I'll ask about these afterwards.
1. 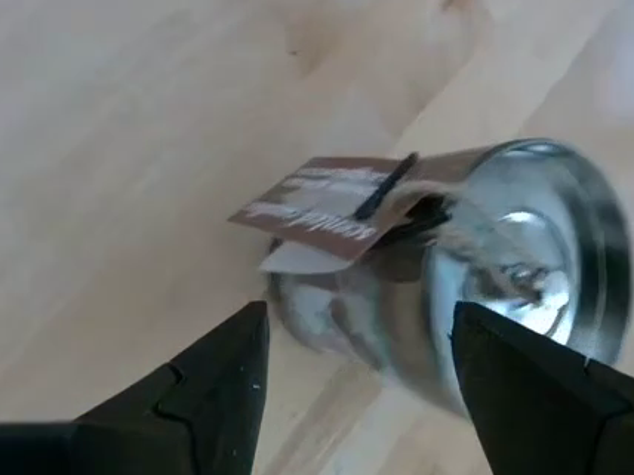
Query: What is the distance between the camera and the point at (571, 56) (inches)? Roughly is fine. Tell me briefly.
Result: The depth of the point at (571, 56) is 10 inches.
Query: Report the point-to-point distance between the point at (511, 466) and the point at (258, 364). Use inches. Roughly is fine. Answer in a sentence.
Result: Between the point at (511, 466) and the point at (258, 364), the distance is 2 inches.
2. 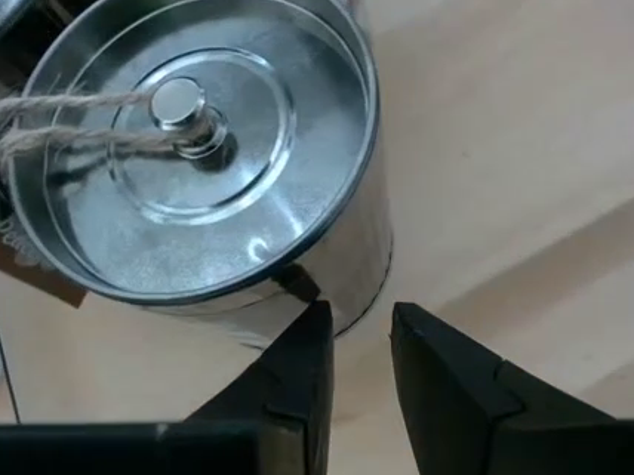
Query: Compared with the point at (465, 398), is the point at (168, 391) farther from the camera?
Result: Yep
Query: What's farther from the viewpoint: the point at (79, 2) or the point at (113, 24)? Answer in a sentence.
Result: Between the point at (79, 2) and the point at (113, 24), the one lying at greater depth is the point at (79, 2).
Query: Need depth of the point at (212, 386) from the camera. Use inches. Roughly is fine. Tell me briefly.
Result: The point at (212, 386) is at a depth of 6 inches.
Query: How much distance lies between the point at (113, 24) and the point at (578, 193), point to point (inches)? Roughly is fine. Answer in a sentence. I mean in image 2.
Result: The direct distance between the point at (113, 24) and the point at (578, 193) works out to 6 inches.
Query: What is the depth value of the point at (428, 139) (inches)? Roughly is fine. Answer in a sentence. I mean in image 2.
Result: The z-distance from the camera to the point at (428, 139) is 7 inches.
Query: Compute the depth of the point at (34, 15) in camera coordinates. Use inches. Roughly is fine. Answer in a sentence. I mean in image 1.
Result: The estimated depth of the point at (34, 15) from the camera is 6 inches.
